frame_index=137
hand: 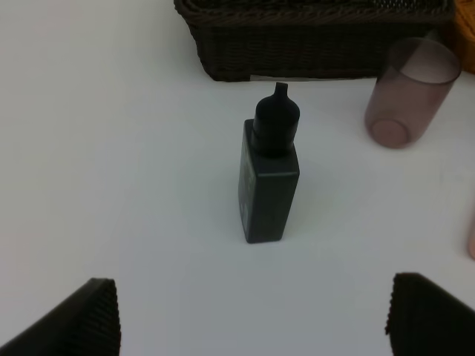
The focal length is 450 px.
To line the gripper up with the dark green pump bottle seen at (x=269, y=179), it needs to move 0.02 m to the right.
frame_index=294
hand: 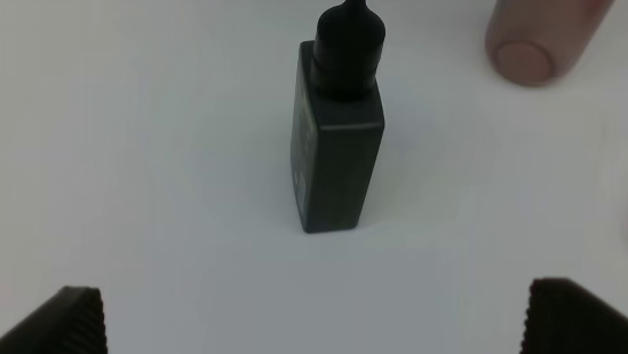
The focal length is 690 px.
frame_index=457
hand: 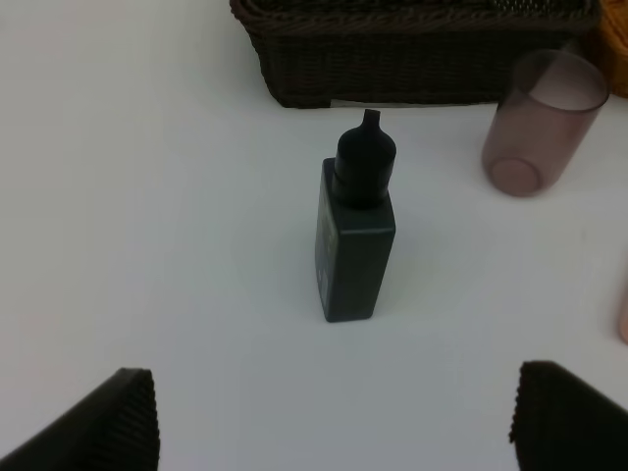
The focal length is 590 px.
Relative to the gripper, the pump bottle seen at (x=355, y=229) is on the right.
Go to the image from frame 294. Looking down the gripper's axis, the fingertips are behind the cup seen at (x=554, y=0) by 0.32 m.
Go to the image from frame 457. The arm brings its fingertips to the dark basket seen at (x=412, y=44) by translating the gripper 0.07 m to the right, 0.03 m up and 0.40 m forward.
